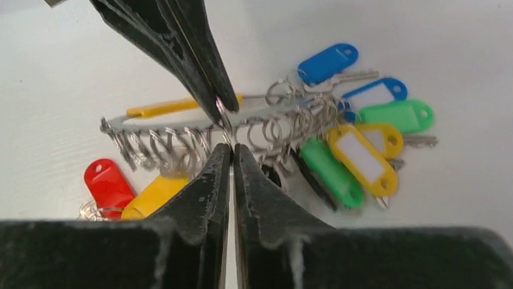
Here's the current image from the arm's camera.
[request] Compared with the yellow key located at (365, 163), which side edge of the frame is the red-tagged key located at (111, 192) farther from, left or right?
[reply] right
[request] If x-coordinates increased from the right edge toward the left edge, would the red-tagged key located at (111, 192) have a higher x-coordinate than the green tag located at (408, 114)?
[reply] yes
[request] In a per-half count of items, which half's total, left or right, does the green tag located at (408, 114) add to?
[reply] right
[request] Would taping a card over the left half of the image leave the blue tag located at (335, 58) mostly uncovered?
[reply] yes
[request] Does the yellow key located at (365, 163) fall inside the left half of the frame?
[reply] no
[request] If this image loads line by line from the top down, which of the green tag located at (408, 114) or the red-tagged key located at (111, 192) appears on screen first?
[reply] the green tag
